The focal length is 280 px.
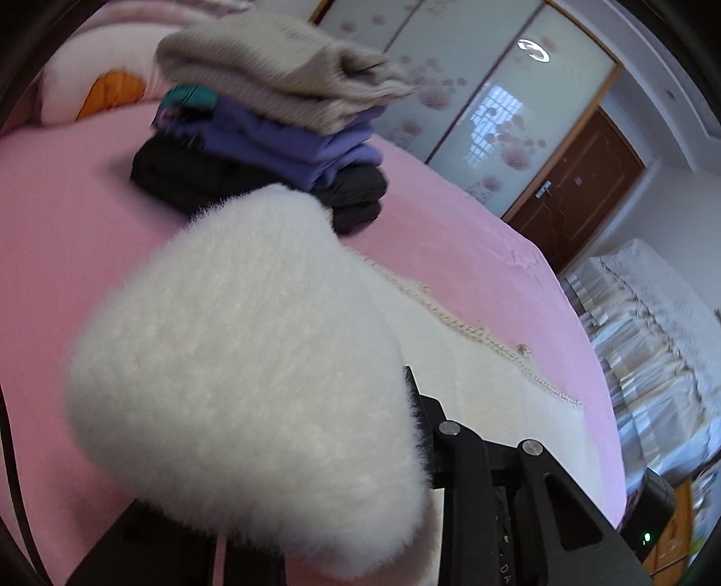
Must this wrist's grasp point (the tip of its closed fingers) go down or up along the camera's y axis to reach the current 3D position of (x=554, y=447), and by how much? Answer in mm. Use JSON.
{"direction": "down", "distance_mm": 147}

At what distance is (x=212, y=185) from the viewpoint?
233mm

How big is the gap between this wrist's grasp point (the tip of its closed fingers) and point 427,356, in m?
0.150

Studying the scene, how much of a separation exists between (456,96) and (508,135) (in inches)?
17.67

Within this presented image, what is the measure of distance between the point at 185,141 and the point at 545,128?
2.134m

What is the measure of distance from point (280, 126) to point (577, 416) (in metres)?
0.572

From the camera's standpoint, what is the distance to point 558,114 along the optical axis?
1205 mm

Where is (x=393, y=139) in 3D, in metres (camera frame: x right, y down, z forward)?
(0.249, -1.205, 1.745)

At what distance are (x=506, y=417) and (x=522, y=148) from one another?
6.509 ft

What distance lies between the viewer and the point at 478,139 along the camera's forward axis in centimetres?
154.8

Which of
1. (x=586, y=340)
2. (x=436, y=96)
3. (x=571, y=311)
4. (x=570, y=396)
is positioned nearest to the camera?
(x=570, y=396)

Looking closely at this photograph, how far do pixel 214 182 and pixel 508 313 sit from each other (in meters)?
0.493

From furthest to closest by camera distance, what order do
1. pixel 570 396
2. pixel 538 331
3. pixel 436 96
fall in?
pixel 436 96 → pixel 538 331 → pixel 570 396

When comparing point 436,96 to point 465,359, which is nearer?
point 465,359

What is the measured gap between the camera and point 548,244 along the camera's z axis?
2310 mm

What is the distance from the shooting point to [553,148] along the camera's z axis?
137.7cm

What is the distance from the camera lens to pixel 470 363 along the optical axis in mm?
291

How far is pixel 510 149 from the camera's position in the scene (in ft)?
4.951

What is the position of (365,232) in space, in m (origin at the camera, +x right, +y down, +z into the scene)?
(0.009, -0.106, 0.396)

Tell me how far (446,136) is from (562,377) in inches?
70.95

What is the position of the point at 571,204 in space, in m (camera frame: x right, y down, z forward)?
(2.085, -0.988, 2.002)

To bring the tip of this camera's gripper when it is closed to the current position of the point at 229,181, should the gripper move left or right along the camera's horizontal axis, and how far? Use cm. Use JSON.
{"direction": "left", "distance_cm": 12.8}

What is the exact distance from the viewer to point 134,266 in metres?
0.175

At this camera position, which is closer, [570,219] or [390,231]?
[390,231]

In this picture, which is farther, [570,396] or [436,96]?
[436,96]

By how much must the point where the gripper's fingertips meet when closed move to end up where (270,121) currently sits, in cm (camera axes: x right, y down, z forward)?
(-7.6, -19.3, 6.0)

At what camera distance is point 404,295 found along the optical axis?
1.008ft
